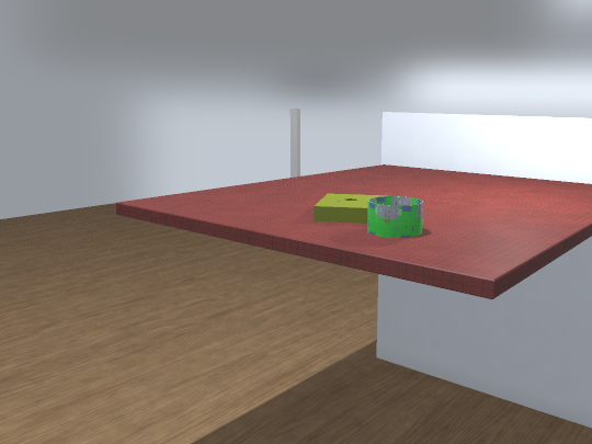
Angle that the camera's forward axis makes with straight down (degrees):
78
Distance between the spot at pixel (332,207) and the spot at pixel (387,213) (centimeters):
16.3
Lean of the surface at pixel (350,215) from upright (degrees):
0
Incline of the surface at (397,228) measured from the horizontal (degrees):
89
